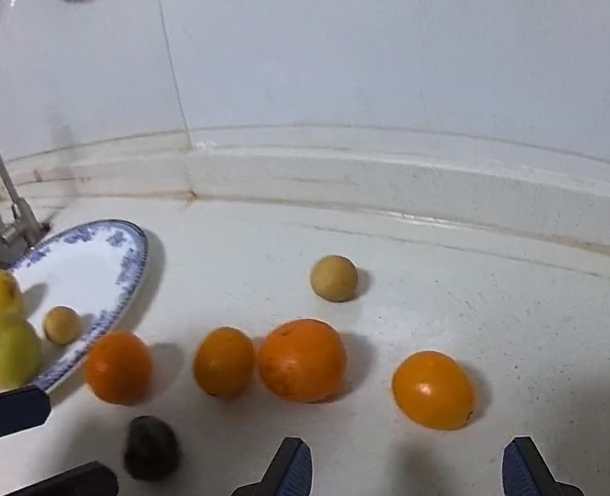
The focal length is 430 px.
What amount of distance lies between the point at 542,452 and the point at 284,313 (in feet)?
0.519

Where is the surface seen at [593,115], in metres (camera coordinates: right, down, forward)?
(0.169, -0.091, 0.214)

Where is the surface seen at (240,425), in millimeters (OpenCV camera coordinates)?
(-34, 82, 192)

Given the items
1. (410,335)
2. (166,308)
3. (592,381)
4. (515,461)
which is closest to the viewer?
(515,461)

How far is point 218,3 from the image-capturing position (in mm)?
288

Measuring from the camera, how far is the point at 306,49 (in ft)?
0.931

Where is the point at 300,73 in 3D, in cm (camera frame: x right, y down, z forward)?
(-0.9, -12.7, 29.7)

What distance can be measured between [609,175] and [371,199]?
6.66 inches

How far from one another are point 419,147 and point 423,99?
36 mm

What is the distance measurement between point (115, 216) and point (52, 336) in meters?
0.184

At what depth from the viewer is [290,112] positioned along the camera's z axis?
319mm

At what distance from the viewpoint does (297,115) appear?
31.8 centimetres

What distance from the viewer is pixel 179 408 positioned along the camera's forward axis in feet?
0.678

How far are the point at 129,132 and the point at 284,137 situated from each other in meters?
0.185

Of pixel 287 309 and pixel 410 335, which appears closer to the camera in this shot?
pixel 410 335

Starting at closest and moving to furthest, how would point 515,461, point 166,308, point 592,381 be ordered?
1. point 515,461
2. point 592,381
3. point 166,308

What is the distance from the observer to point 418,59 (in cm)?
25.3

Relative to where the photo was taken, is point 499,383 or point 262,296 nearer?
point 499,383

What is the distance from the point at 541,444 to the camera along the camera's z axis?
0.151 meters

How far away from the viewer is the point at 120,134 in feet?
1.373

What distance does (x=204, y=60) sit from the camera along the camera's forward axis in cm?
32.4

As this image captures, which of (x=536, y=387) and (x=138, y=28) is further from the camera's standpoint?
(x=138, y=28)

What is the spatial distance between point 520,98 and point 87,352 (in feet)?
1.000
